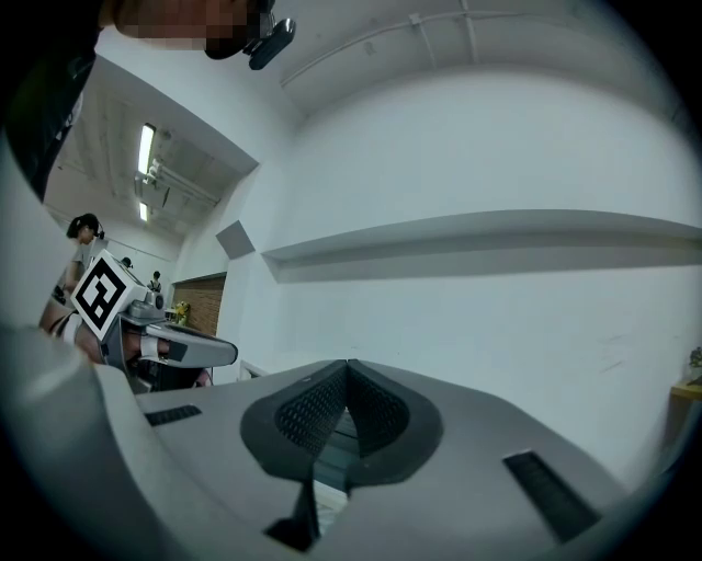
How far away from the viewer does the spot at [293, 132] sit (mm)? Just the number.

1191

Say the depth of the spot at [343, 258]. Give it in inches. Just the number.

30.6

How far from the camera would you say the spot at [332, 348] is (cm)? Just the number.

68.3

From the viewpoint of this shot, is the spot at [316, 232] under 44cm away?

Nope

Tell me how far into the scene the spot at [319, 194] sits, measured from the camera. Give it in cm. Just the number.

76.9

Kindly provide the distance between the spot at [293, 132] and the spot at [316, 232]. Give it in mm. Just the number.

1308

